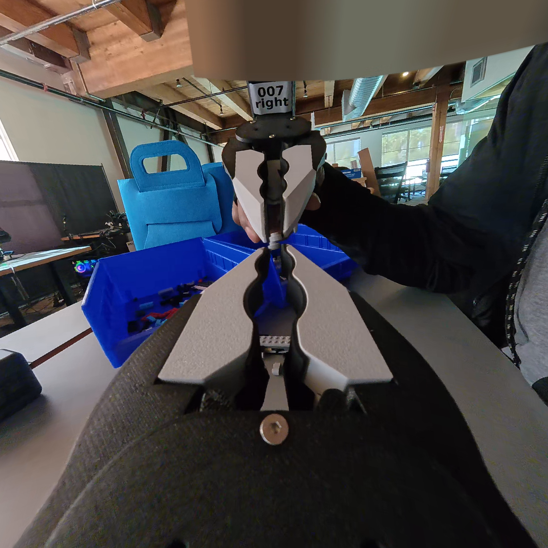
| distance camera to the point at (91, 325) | 24 centimetres |
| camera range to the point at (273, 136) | 21 centimetres |
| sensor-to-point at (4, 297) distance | 222 centimetres |
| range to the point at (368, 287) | 44 centimetres |
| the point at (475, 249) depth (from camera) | 31 centimetres |
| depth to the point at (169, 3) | 306 centimetres |
